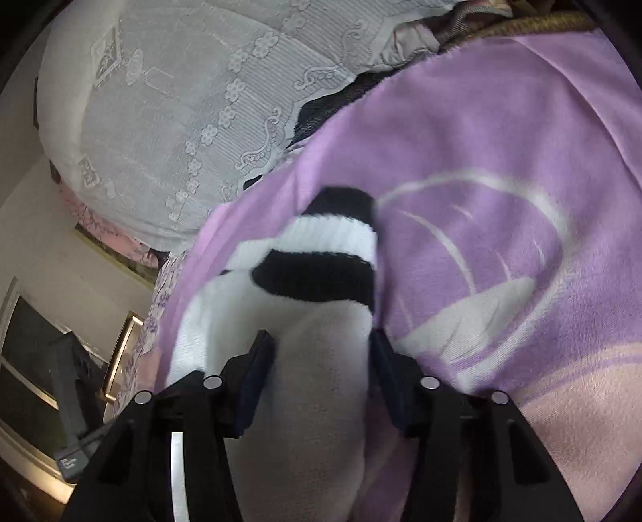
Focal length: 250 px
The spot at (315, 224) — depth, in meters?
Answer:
0.135 meters
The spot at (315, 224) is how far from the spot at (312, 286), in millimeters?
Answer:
36 millimeters
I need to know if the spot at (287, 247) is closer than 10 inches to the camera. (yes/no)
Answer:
yes
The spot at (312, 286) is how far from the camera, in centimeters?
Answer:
12.0 centimeters
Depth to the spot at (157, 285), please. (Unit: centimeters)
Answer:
84.9 centimeters
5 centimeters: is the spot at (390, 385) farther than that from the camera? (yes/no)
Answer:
yes
